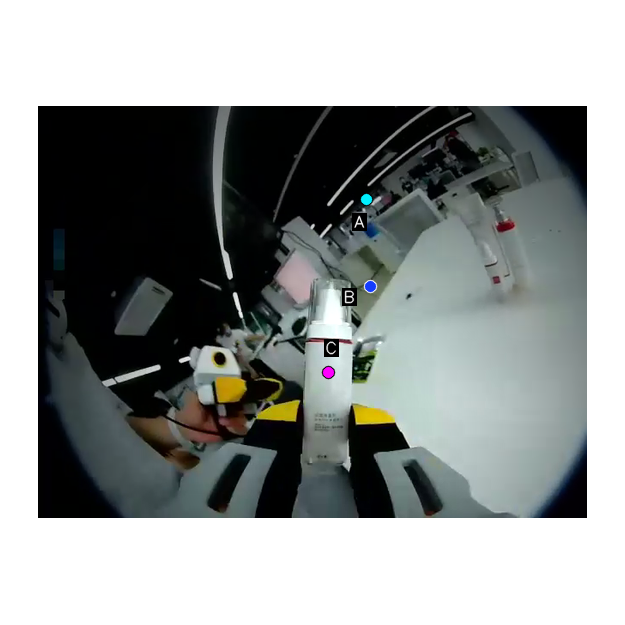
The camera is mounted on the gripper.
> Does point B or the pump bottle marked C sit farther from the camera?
Point B.
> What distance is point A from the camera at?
15.5 feet.
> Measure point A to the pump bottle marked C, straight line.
20.5 feet.
